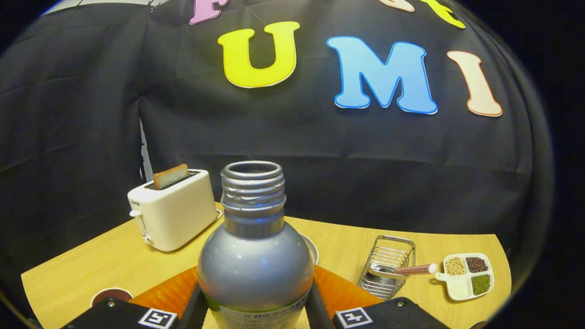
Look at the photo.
Camera-to-reddish handle near (x=422, y=269) range?
0.174 metres
Camera-to-light wooden table near (x=116, y=258) range?
0.308 metres
Camera-to-spot at pixel (x=299, y=50) range?
0.558 metres
Camera-to-white toaster near (x=174, y=209) range?
0.393 metres
Camera-to-bottle near (x=255, y=264) range?
0.080 metres
